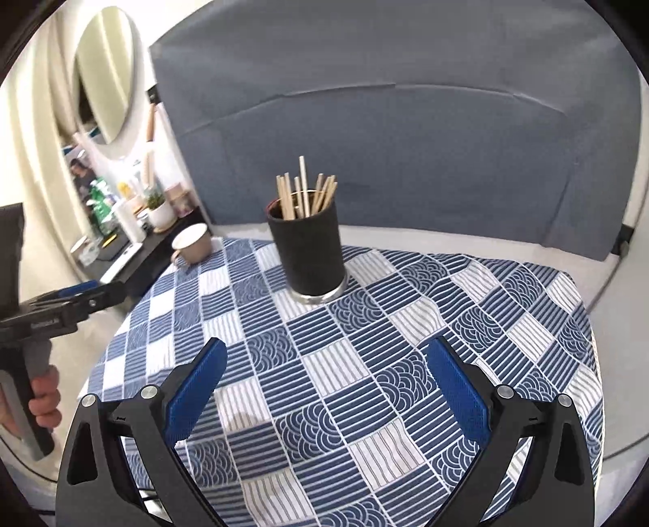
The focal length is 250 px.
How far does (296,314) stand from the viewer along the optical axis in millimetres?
418

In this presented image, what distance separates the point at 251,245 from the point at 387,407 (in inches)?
18.38

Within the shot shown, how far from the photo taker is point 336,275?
42.1cm

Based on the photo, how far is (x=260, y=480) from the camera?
22.2cm

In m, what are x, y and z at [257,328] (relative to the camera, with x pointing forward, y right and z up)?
(0.408, -0.112, -0.100)

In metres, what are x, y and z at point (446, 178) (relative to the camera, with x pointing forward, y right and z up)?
(0.411, 0.233, 0.174)

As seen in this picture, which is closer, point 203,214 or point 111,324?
point 111,324

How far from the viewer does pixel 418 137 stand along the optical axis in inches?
14.86

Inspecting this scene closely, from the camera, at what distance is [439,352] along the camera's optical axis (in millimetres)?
101

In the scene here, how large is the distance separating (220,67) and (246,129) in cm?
16.7

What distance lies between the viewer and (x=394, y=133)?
1.272ft

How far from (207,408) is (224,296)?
23.4 centimetres

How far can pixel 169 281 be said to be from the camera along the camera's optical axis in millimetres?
551

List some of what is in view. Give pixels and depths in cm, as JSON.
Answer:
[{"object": "black cylindrical holder", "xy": [310, 253], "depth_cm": 36.7}, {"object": "blue-and-white checked cloth", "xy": [365, 345], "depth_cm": 35.4}, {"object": "beige mug", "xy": [193, 243], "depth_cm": 53.5}]

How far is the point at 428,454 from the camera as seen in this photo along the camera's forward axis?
21.9 centimetres

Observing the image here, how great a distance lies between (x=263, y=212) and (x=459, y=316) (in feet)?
1.700

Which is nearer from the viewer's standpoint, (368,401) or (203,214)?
(368,401)
